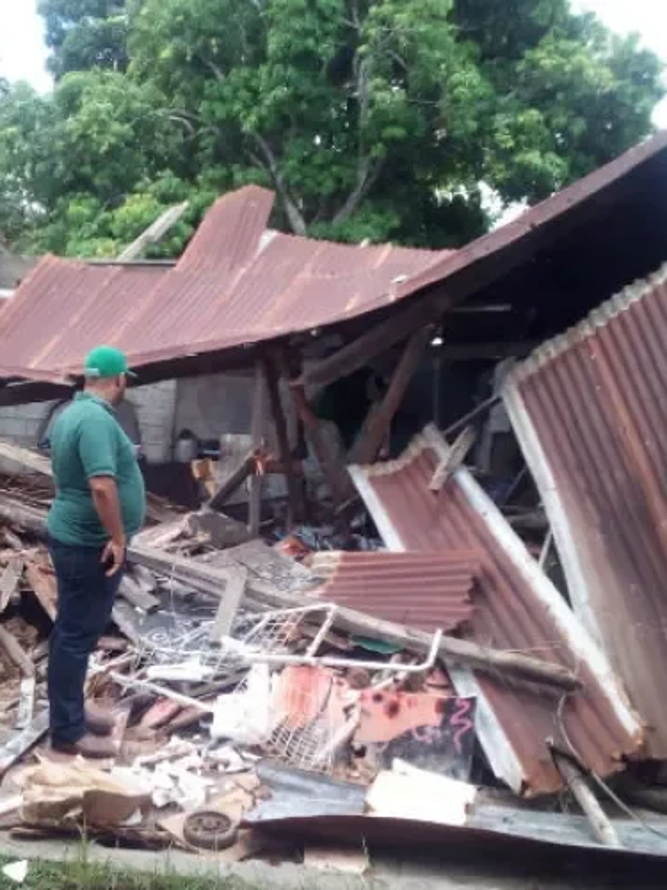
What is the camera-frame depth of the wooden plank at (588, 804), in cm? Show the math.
Opposite edges: (560, 752), (613, 847)
True span parallel to the image plane ≈ 45.5 cm
Span in pixels = √((613 - 560)² + (847 - 752)²) = 109 px
Focal length ≈ 920 px
Distance = focal length · true span / span in pixels = 920 · 45.5 / 109 = 384.0 cm
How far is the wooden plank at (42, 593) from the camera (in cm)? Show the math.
Opposite edges: (28, 561), (56, 616)
True span parallel to the image plane ≈ 40.6 cm
Span in pixels = √((56 - 28)² + (616 - 561)²) = 62 px
Distance = focal length · true span / span in pixels = 920 · 40.6 / 62 = 602.5 cm
